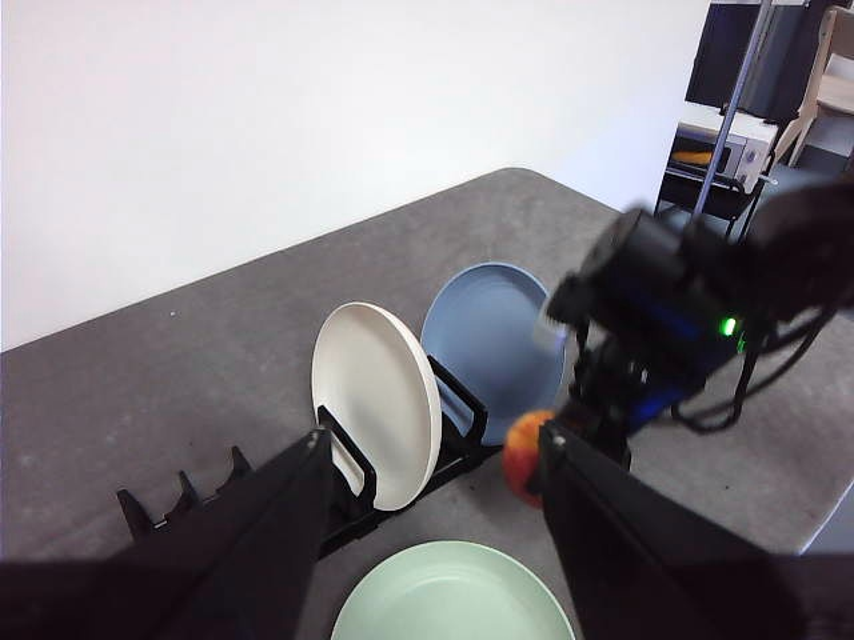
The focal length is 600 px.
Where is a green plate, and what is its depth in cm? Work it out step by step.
Location: (449, 590)
Edge pixels: (354, 590), (547, 590)
Span in pixels = 547 − 354 = 193 px
Real span ≈ 16.9 cm
Distance from the camera = focal length × real span ÷ span in pixels = 600 × 16.9 ÷ 193 = 52.5 cm
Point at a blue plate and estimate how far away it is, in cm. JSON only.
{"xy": [482, 316], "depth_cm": 68.8}
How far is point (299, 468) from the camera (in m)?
0.108
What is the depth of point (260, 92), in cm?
82.1
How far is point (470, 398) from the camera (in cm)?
63.6
